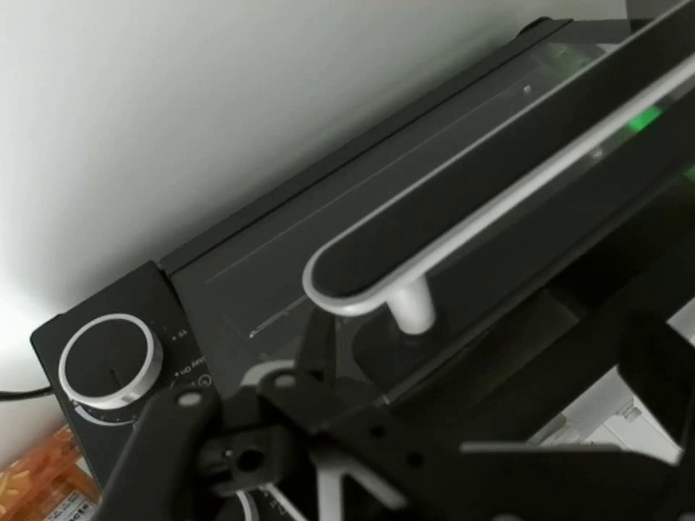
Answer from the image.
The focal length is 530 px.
Can you tell how far the spot at (519, 103) is from the camera (meters)? Number only.
0.321
how far away is the spot at (280, 195) from the control knob seen at (108, 357)
Give it in meters. Number only.
0.123
Is the spot at (432, 155) more in the foreground than the spot at (465, 389)?
yes
